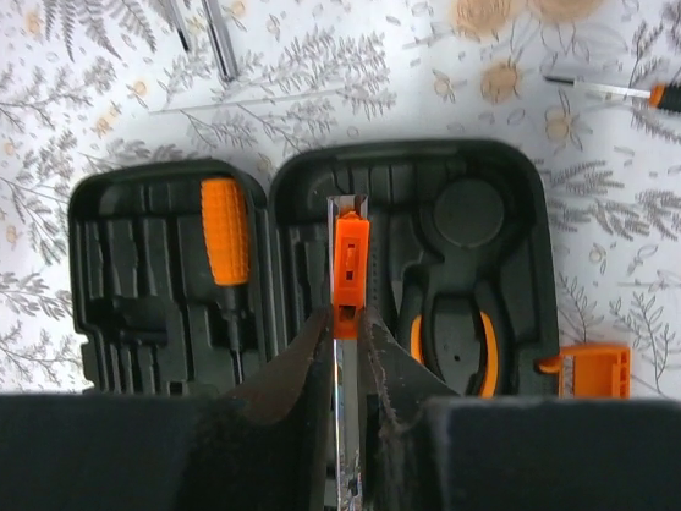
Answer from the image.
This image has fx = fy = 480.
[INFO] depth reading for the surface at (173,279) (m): 0.30
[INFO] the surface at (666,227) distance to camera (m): 0.23
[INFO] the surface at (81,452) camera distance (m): 0.03
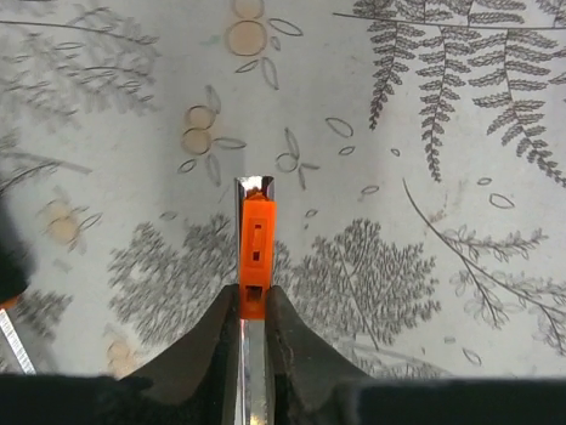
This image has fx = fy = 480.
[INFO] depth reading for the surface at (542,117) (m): 0.16
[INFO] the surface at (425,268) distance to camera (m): 0.17
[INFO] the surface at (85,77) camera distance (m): 0.16
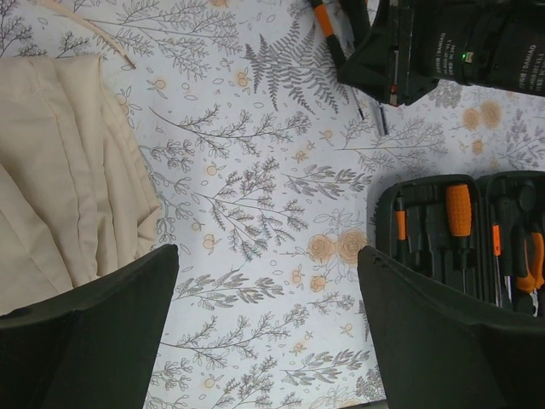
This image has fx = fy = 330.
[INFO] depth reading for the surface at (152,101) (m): 0.29
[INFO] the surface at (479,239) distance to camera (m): 0.40
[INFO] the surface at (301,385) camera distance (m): 0.35
